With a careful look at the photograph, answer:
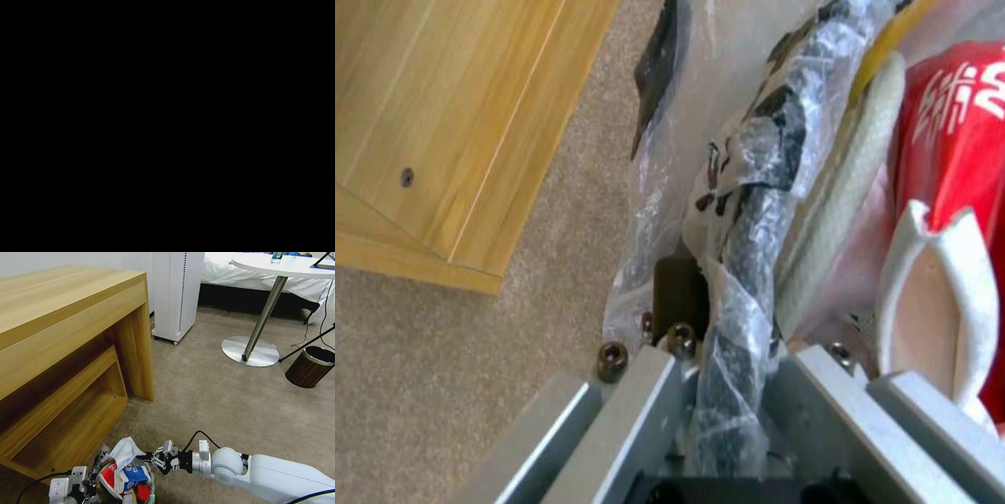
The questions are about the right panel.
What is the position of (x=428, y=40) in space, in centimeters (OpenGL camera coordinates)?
(-23.1, 15.2, -32.8)

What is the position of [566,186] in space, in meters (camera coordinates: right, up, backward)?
(-0.121, 0.057, -0.404)

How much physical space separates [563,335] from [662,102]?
0.899 feet

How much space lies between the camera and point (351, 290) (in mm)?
381

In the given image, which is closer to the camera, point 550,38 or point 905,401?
point 905,401

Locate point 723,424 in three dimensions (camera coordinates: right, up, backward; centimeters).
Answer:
(1.3, -3.3, -8.9)

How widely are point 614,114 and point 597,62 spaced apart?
0.187ft

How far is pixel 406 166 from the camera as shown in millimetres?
307

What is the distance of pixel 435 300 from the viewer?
1.240 ft

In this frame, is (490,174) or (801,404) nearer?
(801,404)

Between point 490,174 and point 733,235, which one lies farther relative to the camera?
point 490,174

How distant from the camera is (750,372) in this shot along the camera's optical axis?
8.9cm

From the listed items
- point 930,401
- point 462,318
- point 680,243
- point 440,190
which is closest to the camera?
point 930,401

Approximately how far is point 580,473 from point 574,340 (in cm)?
32.1

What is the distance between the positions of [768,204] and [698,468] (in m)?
0.055

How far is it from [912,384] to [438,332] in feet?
1.401

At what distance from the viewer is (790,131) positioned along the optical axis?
9.3 centimetres

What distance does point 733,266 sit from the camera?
9.4 centimetres

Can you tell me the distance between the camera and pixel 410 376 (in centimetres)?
36.5

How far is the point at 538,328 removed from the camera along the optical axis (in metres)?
0.377

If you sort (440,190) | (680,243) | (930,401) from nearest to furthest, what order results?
(930,401) → (680,243) → (440,190)

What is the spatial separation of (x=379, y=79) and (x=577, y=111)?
188mm

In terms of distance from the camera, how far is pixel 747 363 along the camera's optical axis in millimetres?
89
